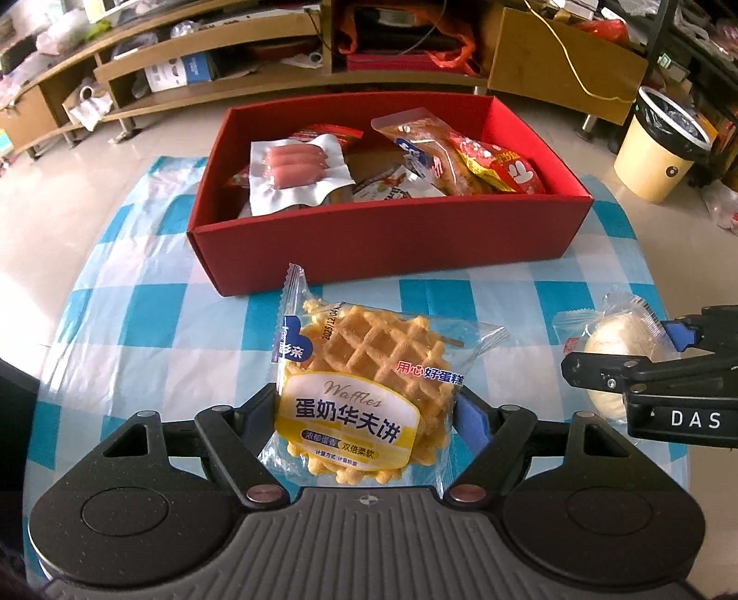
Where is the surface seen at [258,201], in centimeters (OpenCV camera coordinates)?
(-7.0, -7.0, 20.4)

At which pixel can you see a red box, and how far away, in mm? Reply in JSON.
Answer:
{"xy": [392, 245], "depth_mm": 223}

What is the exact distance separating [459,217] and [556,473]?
177 mm

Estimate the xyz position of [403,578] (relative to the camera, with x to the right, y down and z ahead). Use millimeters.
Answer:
(5, 39, 40)

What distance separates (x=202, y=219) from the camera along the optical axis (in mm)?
196

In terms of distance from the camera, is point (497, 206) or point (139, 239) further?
point (139, 239)

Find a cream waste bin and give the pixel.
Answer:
(660, 148)

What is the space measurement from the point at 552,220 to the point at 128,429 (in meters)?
0.270

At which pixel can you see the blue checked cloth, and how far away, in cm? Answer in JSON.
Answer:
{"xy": [139, 323], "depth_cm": 22.8}

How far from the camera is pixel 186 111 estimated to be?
88.2 cm

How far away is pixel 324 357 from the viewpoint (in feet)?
0.440

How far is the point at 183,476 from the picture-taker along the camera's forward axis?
6.0cm

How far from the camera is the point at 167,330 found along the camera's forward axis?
22.7 cm

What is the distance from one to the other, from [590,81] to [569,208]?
2.460 feet

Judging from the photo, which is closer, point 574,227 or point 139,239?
point 574,227

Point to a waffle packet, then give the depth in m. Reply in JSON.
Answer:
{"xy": [365, 374], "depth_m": 0.130}

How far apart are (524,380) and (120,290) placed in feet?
1.083

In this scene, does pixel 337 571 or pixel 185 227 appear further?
pixel 185 227

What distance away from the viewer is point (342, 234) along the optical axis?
20.7 cm

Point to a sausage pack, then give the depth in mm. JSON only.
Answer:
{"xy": [295, 166], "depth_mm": 211}

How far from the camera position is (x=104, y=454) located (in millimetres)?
62

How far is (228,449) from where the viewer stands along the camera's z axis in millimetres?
75
